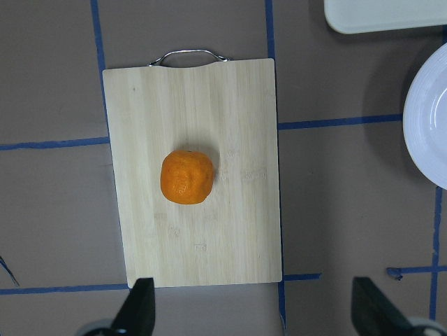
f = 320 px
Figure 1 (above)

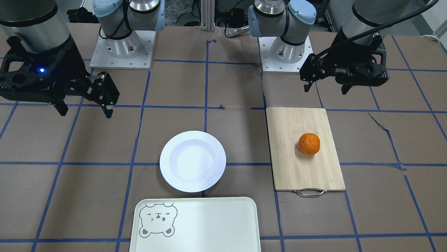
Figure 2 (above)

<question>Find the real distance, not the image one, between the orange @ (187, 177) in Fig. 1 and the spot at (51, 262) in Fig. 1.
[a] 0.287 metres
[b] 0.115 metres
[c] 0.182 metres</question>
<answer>[a] 0.287 metres</answer>
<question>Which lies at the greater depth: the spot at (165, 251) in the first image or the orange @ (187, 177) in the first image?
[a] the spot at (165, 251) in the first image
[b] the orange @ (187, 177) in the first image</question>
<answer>[a] the spot at (165, 251) in the first image</answer>
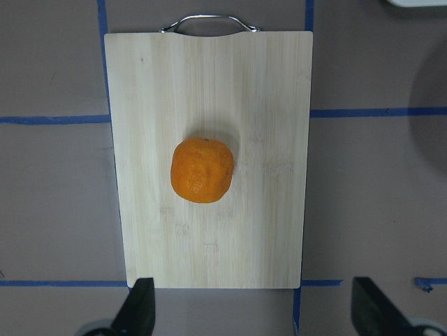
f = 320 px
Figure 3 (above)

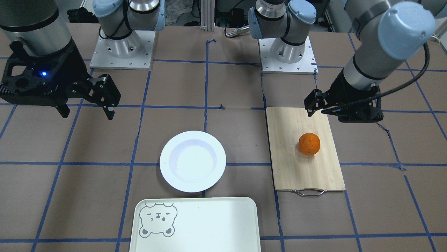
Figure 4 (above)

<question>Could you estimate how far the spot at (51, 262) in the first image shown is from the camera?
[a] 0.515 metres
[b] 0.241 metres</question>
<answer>[a] 0.515 metres</answer>
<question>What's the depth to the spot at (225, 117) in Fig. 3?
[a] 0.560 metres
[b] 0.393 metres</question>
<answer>[b] 0.393 metres</answer>
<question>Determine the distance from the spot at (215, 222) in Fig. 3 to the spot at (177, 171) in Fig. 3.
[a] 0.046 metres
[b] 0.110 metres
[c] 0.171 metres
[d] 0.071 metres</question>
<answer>[b] 0.110 metres</answer>
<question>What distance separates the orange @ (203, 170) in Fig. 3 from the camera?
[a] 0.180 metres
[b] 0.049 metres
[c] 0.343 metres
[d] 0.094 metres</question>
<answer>[c] 0.343 metres</answer>
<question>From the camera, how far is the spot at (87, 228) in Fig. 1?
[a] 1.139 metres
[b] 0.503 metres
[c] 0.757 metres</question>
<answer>[b] 0.503 metres</answer>
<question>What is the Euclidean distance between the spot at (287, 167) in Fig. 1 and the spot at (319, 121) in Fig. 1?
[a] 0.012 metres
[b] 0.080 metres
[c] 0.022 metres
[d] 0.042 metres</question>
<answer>[b] 0.080 metres</answer>
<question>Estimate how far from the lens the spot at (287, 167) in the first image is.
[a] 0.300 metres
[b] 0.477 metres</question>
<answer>[b] 0.477 metres</answer>
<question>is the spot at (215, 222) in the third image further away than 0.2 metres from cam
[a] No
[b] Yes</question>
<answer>[b] Yes</answer>
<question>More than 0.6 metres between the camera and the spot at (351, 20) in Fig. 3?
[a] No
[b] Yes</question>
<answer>[a] No</answer>
